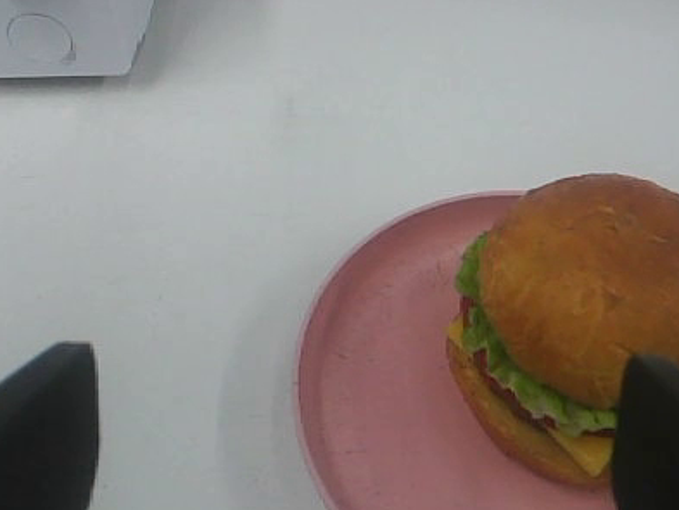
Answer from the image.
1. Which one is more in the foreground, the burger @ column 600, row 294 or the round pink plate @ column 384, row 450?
The burger
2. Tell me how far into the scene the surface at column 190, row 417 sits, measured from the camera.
About 39.6 centimeters
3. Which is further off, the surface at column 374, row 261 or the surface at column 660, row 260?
The surface at column 374, row 261
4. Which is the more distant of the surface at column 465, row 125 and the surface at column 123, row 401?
The surface at column 465, row 125
